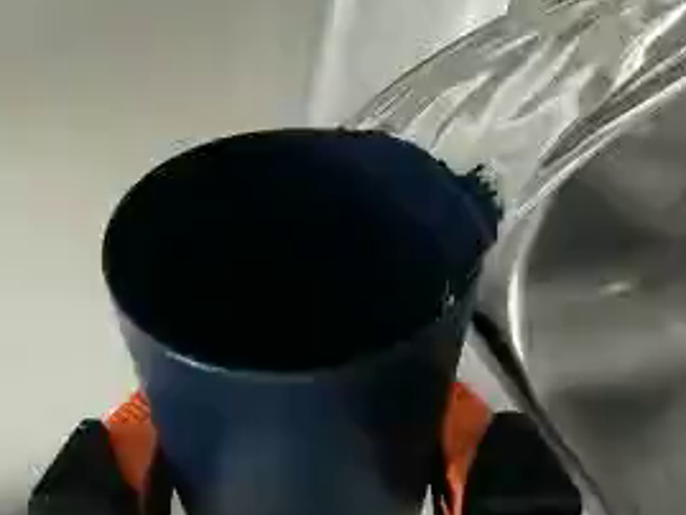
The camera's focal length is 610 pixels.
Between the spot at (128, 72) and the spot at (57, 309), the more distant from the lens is the spot at (57, 309).
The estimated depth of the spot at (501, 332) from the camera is 39.9 cm.
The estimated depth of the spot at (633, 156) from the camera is 35.8 cm.
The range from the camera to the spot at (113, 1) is 36.5 cm.
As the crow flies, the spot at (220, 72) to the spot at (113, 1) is 8.0 cm.
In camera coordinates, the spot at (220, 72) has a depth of 41.5 cm.
